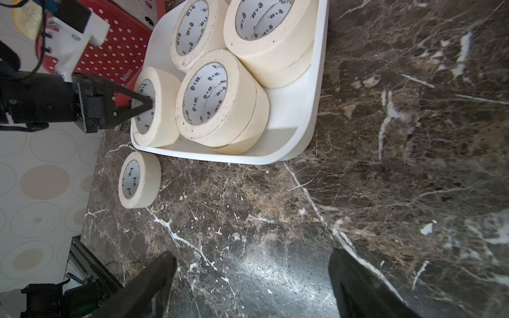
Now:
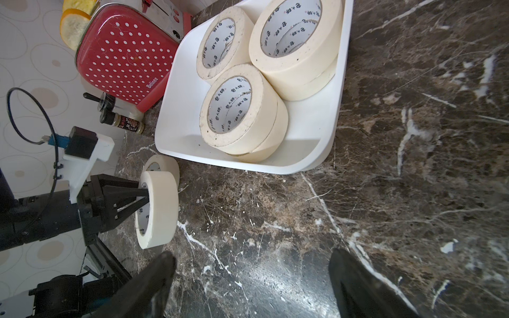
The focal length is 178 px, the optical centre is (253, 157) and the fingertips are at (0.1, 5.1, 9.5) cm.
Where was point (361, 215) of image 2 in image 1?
[344, 202]
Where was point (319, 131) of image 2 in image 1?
[300, 118]
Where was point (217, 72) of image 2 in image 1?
[191, 59]
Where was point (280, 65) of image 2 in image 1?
[256, 49]
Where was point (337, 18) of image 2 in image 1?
out of view
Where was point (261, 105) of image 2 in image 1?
[237, 92]
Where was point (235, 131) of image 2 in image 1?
[211, 121]
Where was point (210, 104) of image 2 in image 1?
[185, 94]
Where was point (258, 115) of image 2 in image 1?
[235, 103]
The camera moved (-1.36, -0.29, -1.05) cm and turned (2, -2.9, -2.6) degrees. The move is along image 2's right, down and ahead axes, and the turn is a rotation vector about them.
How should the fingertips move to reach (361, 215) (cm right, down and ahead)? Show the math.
Same point in image 1: (344, 202)
Lens distortion: small
Corrected for the turn = (344, 202) rotated by (-2, 2.9, 2.6) degrees = (354, 214)
Shift in x = 354 − 361 = -7 px, too small to triangulate
Depth ≈ 20.0 cm
Right of the camera ≈ 12.2 cm
Down from the camera ≈ 6.0 cm
From the fingertips = (right, down, depth) − fingertips = (12.2, 6.0, 20.0) − (0.1, 5.1, 9.5) = (12.1, 0.9, 10.5) cm
Would closing now pinch that exact spot? no
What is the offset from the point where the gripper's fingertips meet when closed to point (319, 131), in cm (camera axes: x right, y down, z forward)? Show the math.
Same point in image 1: (300, 118)
Lens distortion: small
Corrected for the turn = (300, 118) rotated by (-2, 2.9, 2.6) degrees = (311, 126)
Shift in x = 311 − 319 = -8 px, too small to triangulate
Depth ≈ 24.5 cm
Right of the camera ≈ 9.1 cm
Down from the camera ≈ -3.4 cm
From the fingertips = (right, down, depth) − fingertips = (9.1, -3.4, 24.5) − (0.1, 5.1, 9.5) = (9.0, -8.5, 15.0) cm
Would closing now pinch that exact spot? no
